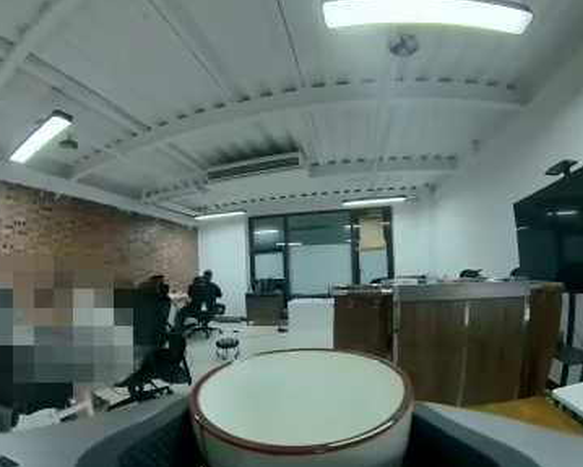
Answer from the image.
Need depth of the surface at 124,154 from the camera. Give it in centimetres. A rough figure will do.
276
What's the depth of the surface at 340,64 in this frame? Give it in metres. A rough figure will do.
1.95
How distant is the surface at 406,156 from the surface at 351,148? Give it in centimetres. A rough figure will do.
94
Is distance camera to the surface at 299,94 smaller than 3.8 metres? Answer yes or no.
yes
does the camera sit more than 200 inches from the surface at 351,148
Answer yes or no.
no
